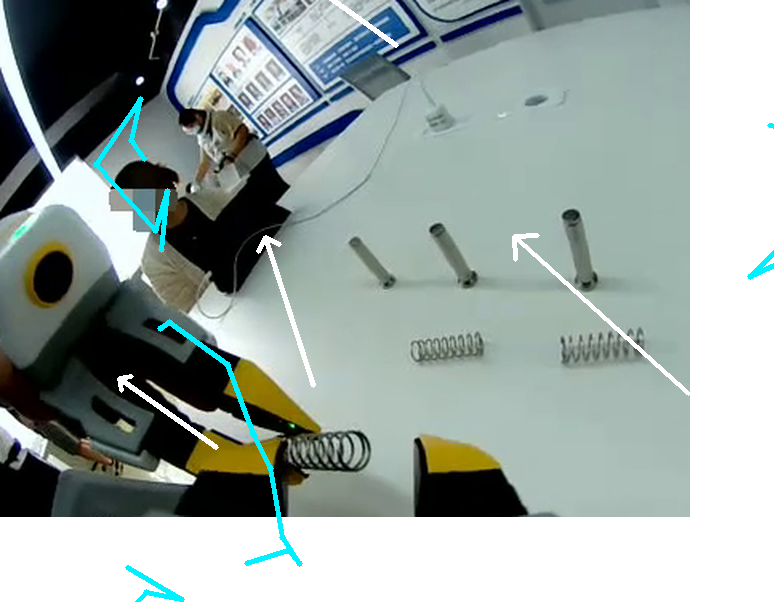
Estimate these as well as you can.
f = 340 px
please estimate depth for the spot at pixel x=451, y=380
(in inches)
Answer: 7.9 in
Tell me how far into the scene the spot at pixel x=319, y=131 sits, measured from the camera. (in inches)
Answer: 126.3 in
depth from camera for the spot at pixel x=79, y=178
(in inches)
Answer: 127.4 in
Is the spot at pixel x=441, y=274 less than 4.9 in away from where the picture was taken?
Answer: no
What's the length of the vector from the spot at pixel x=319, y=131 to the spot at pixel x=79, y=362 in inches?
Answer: 132.3 in
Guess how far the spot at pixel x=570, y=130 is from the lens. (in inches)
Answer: 11.8 in
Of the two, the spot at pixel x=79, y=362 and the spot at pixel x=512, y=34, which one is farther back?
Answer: the spot at pixel x=512, y=34
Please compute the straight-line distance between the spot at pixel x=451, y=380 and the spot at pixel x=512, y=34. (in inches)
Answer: 86.9 in
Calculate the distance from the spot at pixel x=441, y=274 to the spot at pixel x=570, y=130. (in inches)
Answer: 9.3 in
